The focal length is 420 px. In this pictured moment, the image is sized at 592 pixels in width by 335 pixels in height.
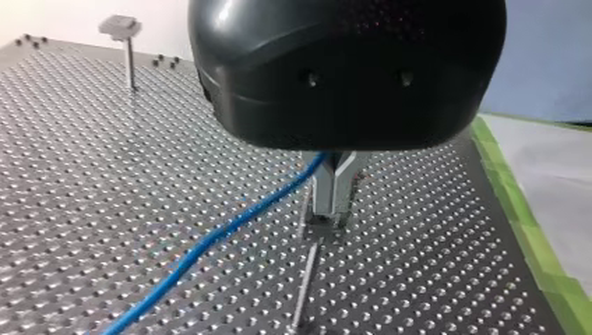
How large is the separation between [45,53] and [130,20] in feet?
0.794

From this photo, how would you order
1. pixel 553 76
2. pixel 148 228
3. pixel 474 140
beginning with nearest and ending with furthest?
pixel 148 228 → pixel 474 140 → pixel 553 76

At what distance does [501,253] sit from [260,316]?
28.9 centimetres

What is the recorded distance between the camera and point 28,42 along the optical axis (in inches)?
29.93

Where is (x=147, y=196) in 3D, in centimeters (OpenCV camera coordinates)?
(-16.9, 1.7, 46.9)

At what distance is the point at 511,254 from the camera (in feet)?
1.583

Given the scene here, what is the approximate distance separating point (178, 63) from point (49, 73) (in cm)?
20.9

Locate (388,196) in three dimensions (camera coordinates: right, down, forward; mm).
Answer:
(112, 20, 541)

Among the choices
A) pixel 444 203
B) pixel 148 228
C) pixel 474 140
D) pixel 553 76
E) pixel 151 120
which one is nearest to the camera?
pixel 148 228

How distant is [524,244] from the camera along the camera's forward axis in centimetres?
50.0

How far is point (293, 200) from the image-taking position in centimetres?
50.3

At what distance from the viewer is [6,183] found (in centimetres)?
45.2

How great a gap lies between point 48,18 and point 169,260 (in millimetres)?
632

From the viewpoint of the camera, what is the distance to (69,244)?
0.400 m

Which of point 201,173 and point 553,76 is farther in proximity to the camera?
point 553,76

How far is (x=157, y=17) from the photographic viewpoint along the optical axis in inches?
31.73

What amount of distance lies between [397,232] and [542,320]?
6.36 inches

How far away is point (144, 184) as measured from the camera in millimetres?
486

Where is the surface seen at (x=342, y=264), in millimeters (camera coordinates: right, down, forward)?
(43, 86, 432)

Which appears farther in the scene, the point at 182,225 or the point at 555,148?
the point at 555,148

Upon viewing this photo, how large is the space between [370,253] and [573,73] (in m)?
0.683

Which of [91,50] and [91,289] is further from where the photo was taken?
[91,50]

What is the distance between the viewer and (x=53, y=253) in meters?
0.387
